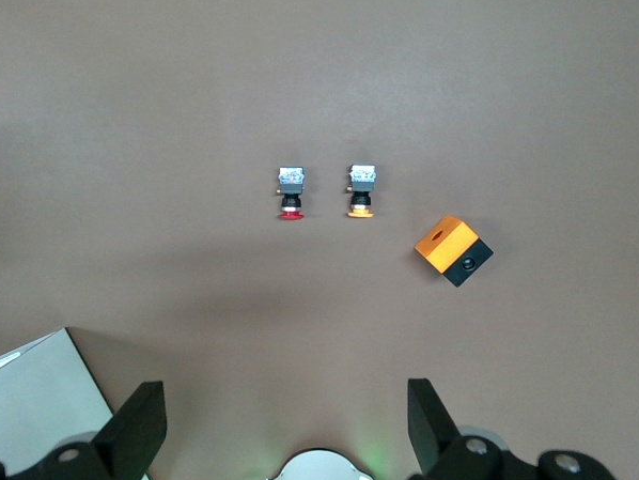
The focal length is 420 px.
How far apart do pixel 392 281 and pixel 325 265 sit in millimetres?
110

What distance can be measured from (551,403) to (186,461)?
638mm

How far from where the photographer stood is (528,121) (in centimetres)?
61.2

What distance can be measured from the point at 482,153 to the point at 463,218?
102 millimetres

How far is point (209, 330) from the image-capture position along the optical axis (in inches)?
26.58

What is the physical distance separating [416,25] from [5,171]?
0.657 m

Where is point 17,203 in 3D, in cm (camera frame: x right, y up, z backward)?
(-47.4, 5.7, -63.6)

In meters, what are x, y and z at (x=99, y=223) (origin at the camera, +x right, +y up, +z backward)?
(-0.346, 0.025, -0.643)

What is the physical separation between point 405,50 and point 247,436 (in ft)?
2.208

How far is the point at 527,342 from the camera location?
679mm

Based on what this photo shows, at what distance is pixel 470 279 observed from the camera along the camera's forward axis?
25.94 inches

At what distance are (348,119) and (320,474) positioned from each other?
1.874ft

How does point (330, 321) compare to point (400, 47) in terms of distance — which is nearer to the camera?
point (400, 47)

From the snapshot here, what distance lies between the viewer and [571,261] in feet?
2.139

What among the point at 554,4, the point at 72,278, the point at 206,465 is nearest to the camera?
the point at 554,4

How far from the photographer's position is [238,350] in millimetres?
682

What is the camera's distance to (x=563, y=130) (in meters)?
0.614

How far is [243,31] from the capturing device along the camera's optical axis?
0.588 m

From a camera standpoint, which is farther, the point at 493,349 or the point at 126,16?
the point at 493,349

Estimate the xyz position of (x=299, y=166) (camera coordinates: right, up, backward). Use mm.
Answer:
(-30, 111, -625)

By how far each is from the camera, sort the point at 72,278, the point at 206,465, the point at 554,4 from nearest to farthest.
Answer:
the point at 554,4
the point at 72,278
the point at 206,465

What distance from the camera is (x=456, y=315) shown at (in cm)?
67.0

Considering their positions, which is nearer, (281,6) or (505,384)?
(281,6)
